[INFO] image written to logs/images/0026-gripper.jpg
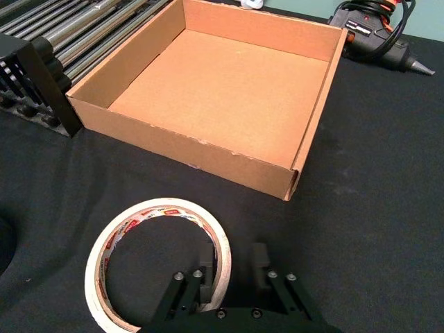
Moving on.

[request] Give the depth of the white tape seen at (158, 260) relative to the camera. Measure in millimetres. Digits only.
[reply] 183
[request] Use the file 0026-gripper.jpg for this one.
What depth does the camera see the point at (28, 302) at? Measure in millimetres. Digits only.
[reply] 169
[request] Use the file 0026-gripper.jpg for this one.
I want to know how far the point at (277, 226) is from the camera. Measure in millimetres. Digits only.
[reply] 195
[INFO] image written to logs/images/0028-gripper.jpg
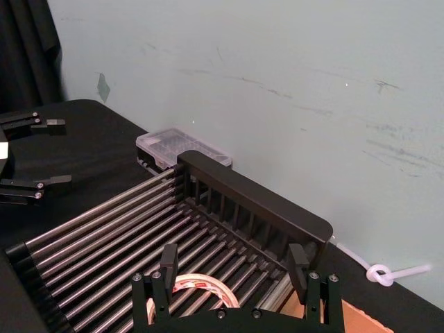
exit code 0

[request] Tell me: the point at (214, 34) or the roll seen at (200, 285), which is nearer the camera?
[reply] roll seen at (200, 285)
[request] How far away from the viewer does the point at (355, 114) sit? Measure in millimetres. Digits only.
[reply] 293
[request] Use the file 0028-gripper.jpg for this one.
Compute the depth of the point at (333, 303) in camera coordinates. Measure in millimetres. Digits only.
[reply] 141
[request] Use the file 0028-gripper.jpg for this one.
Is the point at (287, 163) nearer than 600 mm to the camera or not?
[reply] Yes.
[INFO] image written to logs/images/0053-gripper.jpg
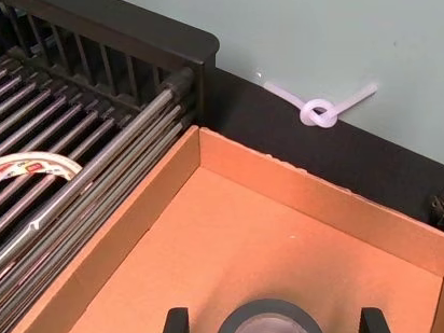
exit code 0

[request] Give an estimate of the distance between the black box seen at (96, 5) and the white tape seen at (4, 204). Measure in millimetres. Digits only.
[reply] 147
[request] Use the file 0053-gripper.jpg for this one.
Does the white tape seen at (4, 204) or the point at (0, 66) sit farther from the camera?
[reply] point at (0, 66)
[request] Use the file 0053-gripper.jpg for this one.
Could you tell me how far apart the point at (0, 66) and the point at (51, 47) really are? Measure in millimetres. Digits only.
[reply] 48
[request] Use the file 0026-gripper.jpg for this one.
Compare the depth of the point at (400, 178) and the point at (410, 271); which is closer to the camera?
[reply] point at (410, 271)
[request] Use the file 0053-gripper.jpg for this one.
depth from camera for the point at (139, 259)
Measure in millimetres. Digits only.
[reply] 270
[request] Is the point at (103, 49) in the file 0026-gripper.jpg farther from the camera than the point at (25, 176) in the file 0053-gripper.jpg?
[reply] No.
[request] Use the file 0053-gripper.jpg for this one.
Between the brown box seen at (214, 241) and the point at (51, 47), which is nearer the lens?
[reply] brown box seen at (214, 241)
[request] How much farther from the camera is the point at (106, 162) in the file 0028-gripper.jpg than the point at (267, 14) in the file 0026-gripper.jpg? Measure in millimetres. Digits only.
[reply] 199
